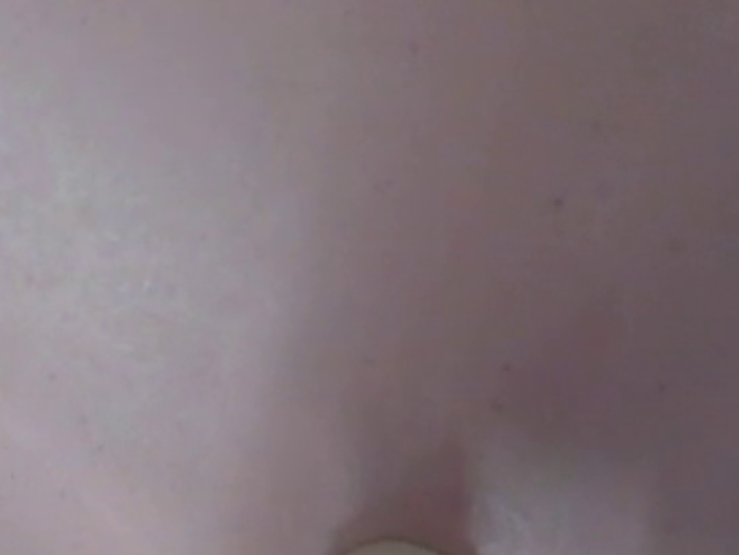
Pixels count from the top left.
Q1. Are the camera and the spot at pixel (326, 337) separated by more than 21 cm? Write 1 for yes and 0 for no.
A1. 0

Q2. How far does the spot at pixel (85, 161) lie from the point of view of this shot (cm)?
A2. approximately 9.3 cm

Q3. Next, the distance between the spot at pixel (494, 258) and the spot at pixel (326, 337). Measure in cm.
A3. approximately 1.7 cm

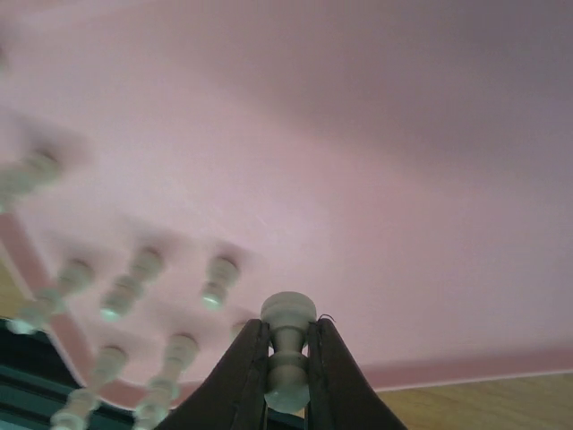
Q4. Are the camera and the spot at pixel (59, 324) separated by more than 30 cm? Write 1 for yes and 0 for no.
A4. 0

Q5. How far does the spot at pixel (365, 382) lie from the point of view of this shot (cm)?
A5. approximately 6.2 cm

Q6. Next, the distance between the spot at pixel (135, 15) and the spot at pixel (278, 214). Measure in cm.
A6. approximately 10.1 cm

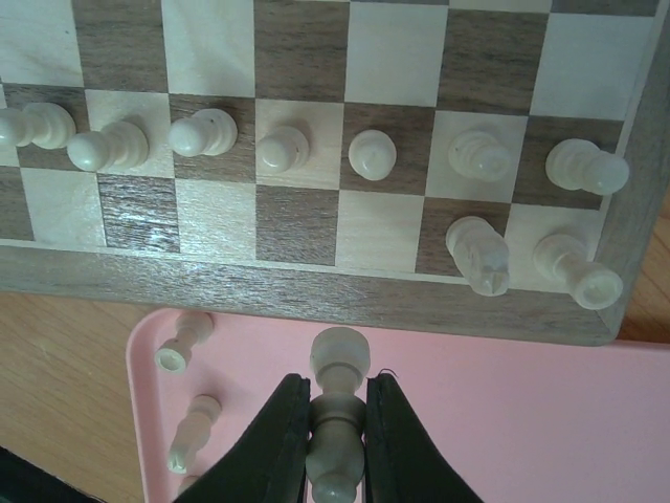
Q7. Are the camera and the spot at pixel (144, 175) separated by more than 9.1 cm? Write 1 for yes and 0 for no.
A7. 1

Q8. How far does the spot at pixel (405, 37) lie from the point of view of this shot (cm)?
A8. approximately 12.9 cm

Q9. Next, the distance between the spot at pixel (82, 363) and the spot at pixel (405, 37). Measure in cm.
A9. approximately 21.9 cm

